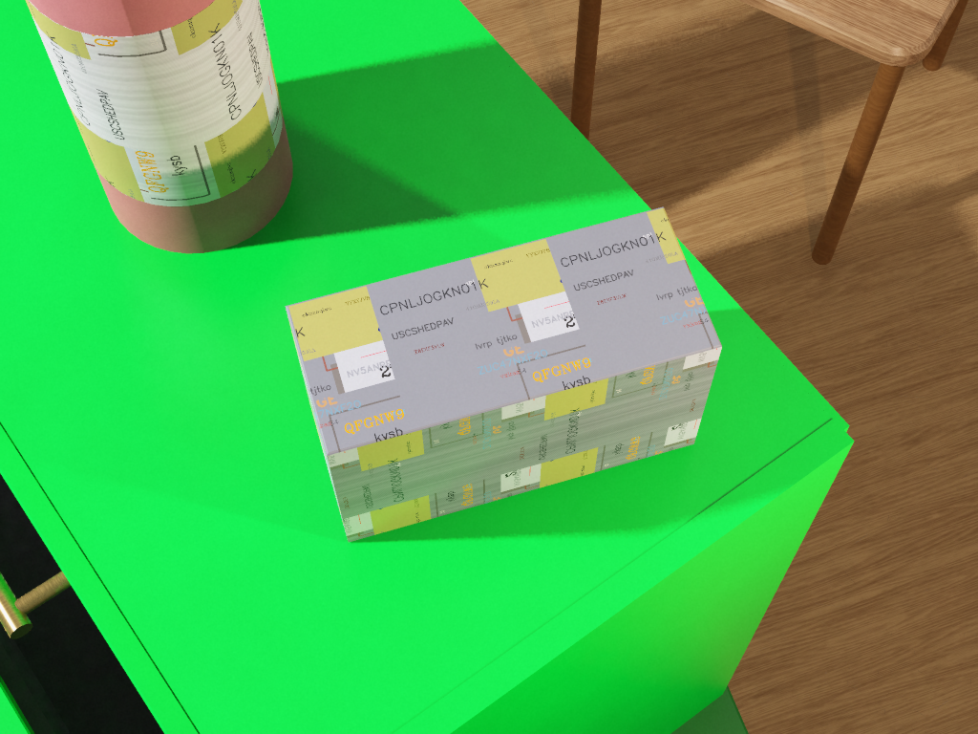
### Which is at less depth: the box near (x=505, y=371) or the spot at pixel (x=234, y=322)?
box near (x=505, y=371)

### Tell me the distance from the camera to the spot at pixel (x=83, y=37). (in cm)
56.6

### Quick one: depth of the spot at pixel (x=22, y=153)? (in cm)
72.6

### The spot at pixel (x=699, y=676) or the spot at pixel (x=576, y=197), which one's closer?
spot at pixel (x=576, y=197)

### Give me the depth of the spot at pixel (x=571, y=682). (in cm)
67.5

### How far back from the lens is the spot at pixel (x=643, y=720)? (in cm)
89.7

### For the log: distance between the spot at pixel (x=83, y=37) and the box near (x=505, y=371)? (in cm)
20.0

